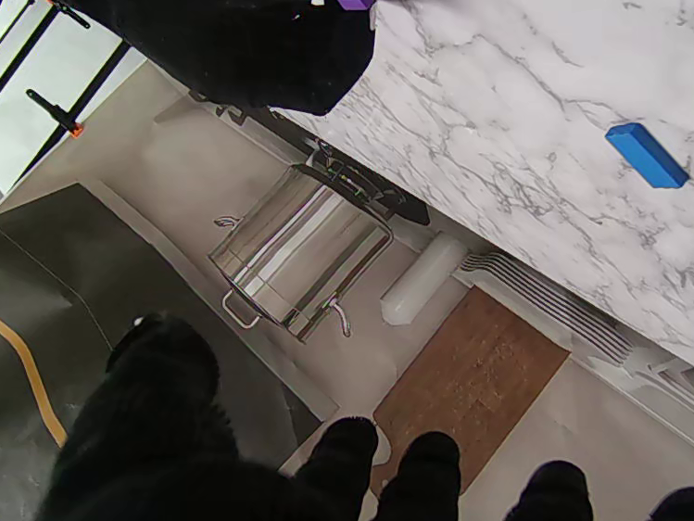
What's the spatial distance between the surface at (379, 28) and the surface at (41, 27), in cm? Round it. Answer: Around 144 centimeters
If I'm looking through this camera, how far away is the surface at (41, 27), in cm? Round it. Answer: Around 141 centimeters
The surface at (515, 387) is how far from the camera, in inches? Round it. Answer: Around 26 inches
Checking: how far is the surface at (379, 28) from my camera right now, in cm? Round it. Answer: Around 34 centimeters
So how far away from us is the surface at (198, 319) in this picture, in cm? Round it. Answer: Around 88 centimeters
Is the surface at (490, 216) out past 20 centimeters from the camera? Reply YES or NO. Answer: YES
